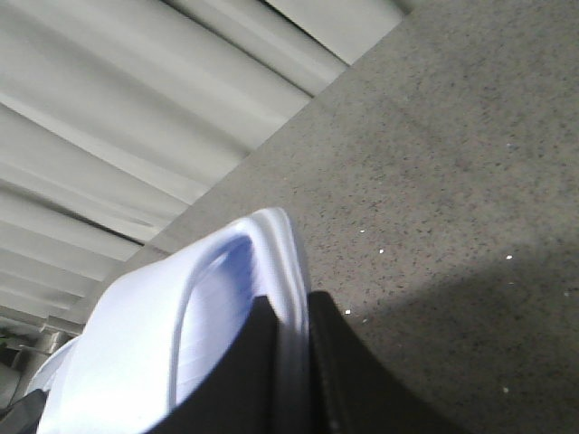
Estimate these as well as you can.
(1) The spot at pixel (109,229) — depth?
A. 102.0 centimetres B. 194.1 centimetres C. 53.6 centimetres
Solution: A.
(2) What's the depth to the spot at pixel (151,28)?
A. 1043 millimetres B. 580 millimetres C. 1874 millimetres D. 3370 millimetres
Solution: B.
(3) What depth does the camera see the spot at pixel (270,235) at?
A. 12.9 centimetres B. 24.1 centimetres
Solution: A.
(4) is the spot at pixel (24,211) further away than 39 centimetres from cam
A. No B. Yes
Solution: B.
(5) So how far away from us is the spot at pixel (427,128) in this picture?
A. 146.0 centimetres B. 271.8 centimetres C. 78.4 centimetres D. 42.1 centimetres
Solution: D.
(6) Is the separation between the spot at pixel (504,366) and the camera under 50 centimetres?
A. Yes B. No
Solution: A.
